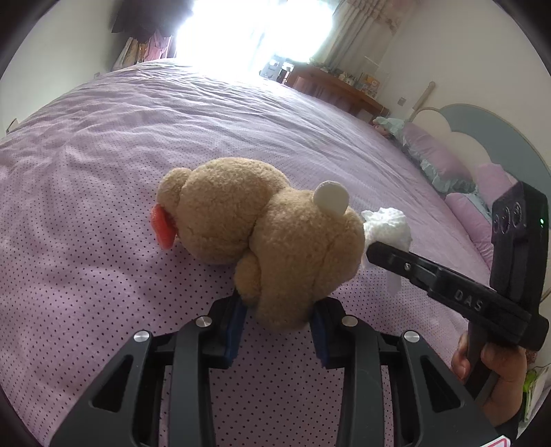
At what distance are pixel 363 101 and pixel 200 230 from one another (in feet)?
7.316

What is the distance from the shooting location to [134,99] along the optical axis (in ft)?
0.870

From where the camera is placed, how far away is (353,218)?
91 millimetres

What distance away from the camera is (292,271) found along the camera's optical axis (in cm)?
8.5

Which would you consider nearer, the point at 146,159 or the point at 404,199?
the point at 146,159

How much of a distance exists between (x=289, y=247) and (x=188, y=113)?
0.325m

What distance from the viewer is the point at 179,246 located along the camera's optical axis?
0.431 ft

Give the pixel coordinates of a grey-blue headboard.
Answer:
[489,134]

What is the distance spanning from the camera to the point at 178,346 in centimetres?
6.1

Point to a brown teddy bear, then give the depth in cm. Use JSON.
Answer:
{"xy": [268, 241], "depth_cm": 8.9}

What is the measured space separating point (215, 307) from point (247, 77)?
1.031 m

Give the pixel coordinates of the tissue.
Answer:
(389, 227)

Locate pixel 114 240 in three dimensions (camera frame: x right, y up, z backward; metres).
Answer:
(-0.108, -0.007, -0.110)

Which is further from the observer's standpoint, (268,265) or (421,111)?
(421,111)

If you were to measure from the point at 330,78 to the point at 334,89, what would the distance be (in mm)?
129

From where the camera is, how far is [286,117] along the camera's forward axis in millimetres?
457

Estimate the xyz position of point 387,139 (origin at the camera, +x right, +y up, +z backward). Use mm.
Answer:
(746, 610, -1191)

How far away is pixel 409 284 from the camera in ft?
0.696

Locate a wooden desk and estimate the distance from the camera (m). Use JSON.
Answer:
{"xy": [334, 86], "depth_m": 1.578}

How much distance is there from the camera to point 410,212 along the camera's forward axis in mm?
403

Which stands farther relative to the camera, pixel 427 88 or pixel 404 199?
pixel 427 88
